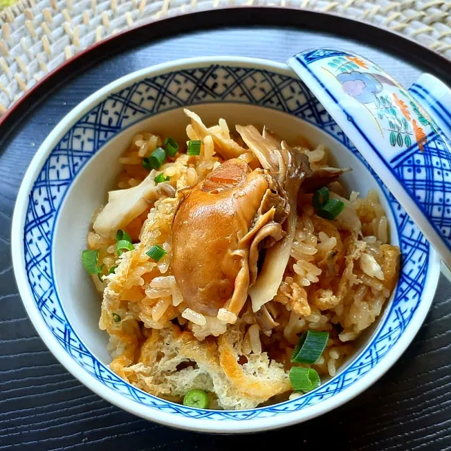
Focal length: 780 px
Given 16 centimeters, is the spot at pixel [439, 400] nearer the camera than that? no
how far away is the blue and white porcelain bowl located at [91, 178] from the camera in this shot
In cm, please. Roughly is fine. About 24 centimeters from the camera.
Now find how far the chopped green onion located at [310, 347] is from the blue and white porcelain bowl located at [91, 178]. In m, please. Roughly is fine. I'd say 0.09 meters.
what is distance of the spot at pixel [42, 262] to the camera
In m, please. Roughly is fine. 0.22 meters, roughly.
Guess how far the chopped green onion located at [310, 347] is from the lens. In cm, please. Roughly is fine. Around 22 centimeters.
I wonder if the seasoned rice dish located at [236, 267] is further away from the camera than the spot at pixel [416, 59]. no
